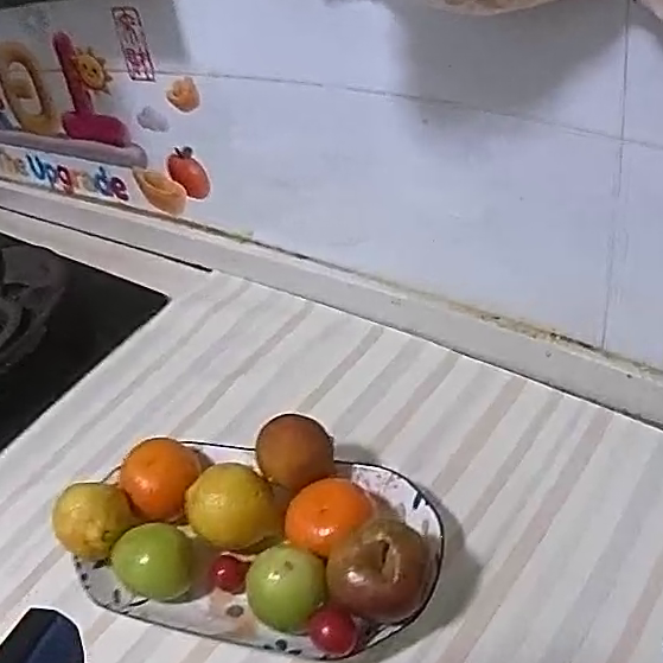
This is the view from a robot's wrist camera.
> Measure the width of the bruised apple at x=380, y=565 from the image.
62 mm
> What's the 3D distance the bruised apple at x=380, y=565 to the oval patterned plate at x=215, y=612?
135 mm
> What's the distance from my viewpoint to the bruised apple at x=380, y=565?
429 mm
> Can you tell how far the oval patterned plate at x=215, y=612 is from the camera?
486 mm
